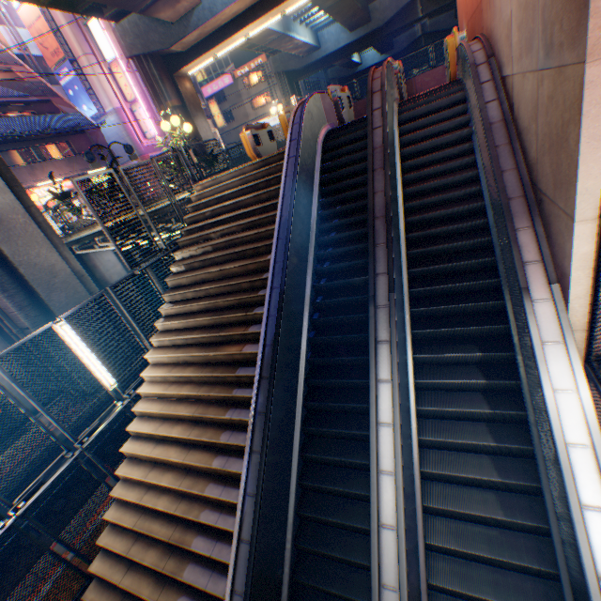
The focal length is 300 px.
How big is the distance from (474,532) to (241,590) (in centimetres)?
318

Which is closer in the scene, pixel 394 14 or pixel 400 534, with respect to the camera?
pixel 400 534

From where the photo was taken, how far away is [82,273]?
13.3 metres

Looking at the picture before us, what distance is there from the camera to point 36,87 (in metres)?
25.5

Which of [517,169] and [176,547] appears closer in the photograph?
[517,169]

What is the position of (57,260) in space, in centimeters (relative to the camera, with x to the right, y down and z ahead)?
(-987, -162, 1222)

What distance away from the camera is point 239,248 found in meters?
7.58

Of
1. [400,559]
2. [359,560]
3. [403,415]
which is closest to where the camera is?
[400,559]

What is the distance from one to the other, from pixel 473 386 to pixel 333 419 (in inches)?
92.3

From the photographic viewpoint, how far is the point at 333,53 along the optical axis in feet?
108

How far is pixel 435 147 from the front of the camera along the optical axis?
6.56 m

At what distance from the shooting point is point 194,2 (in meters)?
15.1

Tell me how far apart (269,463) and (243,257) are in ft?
15.7

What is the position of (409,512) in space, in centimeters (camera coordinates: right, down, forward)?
(137, 265, 376)

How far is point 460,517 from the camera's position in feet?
13.5

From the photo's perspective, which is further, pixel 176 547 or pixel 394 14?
pixel 394 14

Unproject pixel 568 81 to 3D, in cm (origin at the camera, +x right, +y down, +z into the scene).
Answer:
(269, -220, 302)

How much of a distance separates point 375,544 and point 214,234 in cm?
752

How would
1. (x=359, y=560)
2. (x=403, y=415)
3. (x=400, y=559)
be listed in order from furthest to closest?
(x=359, y=560) → (x=403, y=415) → (x=400, y=559)

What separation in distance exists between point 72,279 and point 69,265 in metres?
0.78

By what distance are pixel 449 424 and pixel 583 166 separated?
12.0 feet

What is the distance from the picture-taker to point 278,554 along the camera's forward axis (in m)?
4.47

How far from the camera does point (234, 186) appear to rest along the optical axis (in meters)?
8.97
